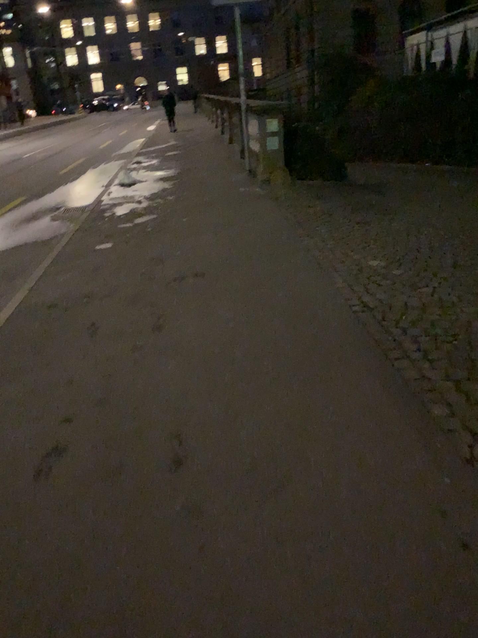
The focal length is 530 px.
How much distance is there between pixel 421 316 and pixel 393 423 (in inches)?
44.2

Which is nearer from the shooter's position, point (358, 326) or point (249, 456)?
point (249, 456)

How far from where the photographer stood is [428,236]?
467 centimetres

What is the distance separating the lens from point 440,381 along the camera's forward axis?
248 cm

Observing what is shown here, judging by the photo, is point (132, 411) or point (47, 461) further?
point (132, 411)

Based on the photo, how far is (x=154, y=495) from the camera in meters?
1.96

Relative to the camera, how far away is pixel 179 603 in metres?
1.53

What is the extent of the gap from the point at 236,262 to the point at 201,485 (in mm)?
2692

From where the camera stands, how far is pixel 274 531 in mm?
1747

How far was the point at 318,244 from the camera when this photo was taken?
468 centimetres

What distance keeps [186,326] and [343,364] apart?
1.09 meters

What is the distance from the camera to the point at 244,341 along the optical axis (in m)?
3.06

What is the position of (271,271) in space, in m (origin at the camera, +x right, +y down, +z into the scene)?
(0.26, -0.32, 4.13)

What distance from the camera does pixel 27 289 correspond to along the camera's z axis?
176 inches

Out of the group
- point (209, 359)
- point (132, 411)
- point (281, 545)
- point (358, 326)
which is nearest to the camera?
point (281, 545)

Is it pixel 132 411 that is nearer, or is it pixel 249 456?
pixel 249 456

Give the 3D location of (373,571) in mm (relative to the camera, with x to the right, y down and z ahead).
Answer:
(402, 766, 1565)

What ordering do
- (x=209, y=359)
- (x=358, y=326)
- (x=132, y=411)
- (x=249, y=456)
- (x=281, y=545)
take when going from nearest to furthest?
(x=281, y=545) → (x=249, y=456) → (x=132, y=411) → (x=209, y=359) → (x=358, y=326)

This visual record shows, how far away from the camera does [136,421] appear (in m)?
2.43

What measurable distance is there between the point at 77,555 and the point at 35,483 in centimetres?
47

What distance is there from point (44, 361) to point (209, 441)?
4.46 ft

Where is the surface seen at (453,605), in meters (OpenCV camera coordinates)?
(0.58, 0.80, 1.43)

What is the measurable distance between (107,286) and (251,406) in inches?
85.9
